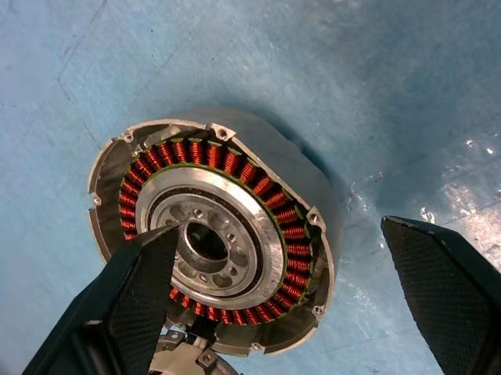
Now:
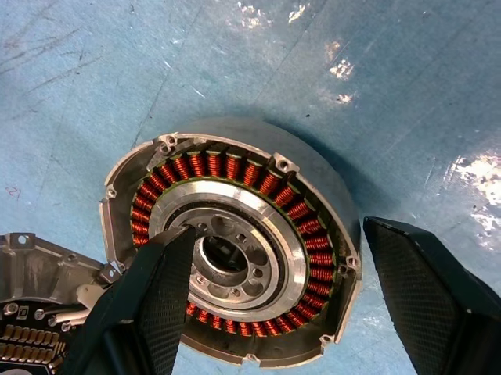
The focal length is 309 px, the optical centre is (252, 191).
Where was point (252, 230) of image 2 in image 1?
moved
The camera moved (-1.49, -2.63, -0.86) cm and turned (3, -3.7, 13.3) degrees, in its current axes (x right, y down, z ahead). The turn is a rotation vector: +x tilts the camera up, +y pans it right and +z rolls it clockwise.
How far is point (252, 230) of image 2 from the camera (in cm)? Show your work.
Match in image 1: it moved, so can't triangulate
Depth ≈ 10.2 cm
